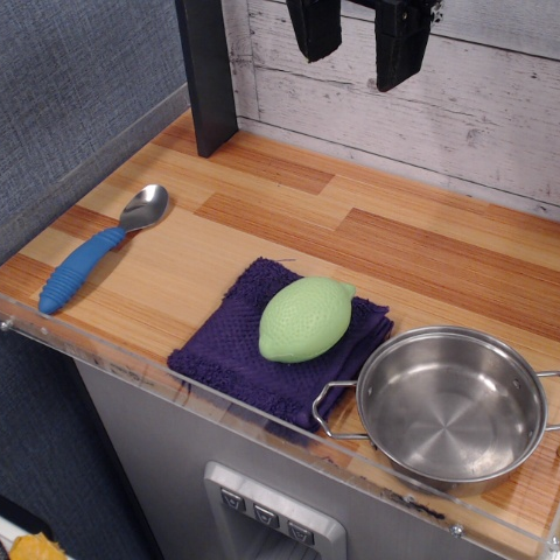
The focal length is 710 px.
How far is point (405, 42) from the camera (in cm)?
36.3
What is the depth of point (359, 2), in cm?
35.9
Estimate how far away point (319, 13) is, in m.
0.392
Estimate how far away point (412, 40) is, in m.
0.366
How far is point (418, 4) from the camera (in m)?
0.334
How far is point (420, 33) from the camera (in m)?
0.361
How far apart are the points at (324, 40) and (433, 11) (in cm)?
8.5
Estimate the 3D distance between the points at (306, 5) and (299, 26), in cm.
1.2
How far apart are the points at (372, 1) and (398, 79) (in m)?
0.041
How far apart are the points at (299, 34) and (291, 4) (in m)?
0.017
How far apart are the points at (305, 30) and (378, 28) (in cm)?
6.0
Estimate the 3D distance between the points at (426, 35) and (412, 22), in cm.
2.1
